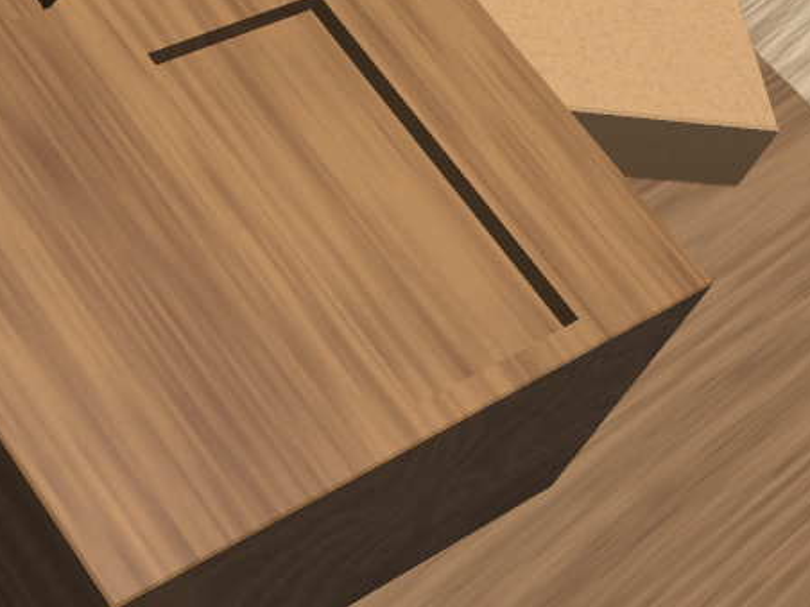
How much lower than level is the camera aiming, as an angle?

51°

